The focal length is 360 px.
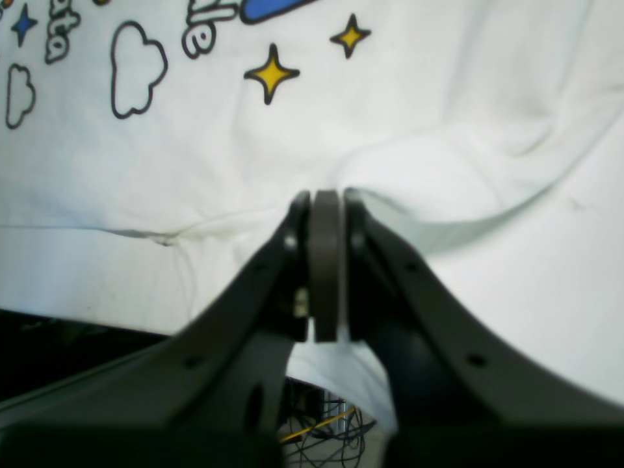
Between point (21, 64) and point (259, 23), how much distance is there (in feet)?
0.709

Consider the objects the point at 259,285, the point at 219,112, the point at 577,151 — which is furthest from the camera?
the point at 219,112

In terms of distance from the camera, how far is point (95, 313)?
25.7cm

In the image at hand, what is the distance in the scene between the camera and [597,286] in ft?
0.497

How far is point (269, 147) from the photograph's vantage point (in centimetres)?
20.8

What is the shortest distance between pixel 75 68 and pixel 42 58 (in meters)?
0.040

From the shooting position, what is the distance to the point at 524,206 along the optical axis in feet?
0.512

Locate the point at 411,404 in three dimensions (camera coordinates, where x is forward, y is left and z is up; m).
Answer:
(0.074, -0.021, -0.036)

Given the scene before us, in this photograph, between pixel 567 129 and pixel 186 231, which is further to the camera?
pixel 186 231

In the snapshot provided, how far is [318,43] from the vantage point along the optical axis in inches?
7.79

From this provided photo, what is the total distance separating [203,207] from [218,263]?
38mm

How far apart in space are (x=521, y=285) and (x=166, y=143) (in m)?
0.224

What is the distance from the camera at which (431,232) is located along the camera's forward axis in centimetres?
15.5

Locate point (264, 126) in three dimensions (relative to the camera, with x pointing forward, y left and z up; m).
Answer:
(0.209, 0.027, 0.062)

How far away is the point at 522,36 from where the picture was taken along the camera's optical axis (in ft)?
0.523

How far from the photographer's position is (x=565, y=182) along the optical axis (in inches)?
6.12

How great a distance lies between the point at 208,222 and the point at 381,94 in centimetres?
12.5

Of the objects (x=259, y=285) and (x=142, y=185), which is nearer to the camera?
(x=259, y=285)

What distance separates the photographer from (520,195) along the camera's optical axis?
15.2 centimetres

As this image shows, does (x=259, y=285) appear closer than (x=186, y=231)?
Yes

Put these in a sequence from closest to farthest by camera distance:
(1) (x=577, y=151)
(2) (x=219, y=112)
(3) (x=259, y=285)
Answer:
(3) (x=259, y=285)
(1) (x=577, y=151)
(2) (x=219, y=112)

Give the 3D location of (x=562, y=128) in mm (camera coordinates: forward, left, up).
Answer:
(152, -113, 48)

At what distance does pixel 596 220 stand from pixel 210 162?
20.6 centimetres
